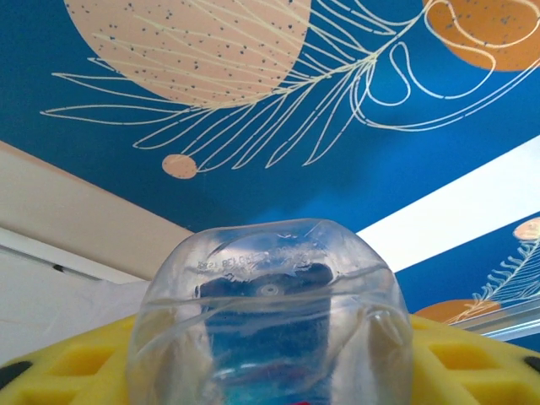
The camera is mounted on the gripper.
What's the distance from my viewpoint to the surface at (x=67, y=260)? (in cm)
Roughly 43.0 centimetres

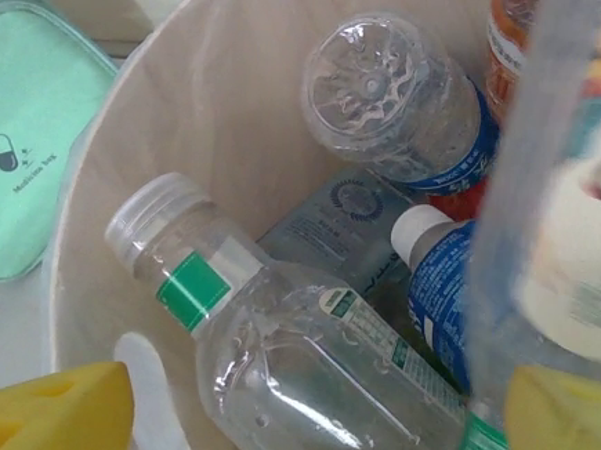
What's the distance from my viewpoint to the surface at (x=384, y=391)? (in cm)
Roughly 16.8 centimetres

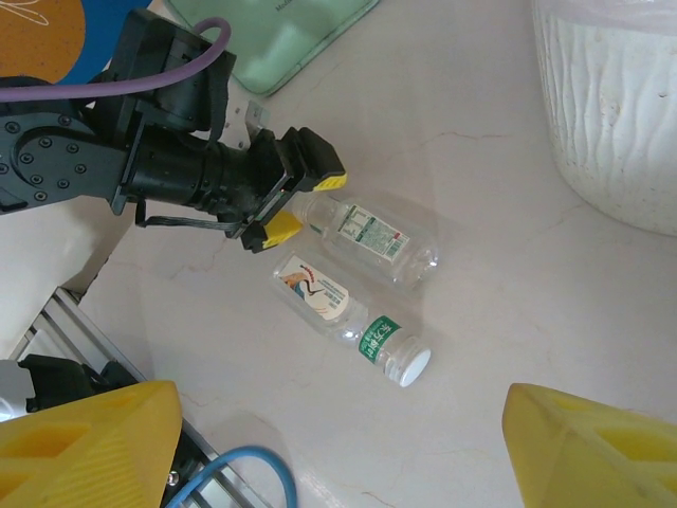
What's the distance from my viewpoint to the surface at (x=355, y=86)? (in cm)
Roughly 53.7 centimetres

